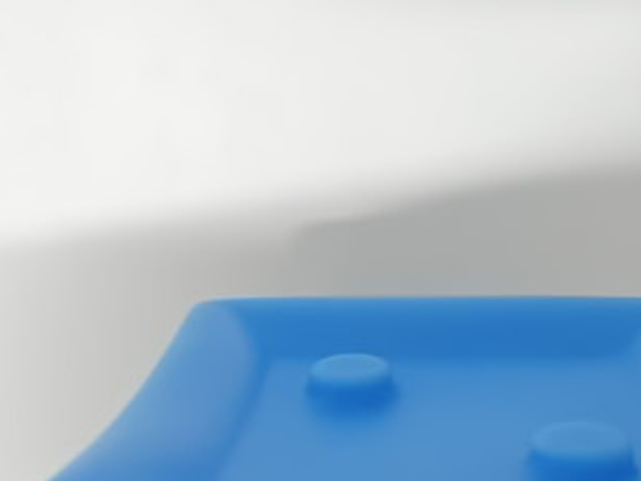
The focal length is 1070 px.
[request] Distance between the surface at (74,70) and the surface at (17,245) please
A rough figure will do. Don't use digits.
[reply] two centimetres
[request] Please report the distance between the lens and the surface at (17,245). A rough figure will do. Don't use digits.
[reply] fourteen centimetres
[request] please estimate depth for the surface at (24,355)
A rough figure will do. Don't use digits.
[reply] fifteen centimetres
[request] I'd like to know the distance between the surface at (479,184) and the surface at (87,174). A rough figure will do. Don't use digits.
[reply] five centimetres
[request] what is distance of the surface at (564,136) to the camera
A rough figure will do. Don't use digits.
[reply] thirteen centimetres
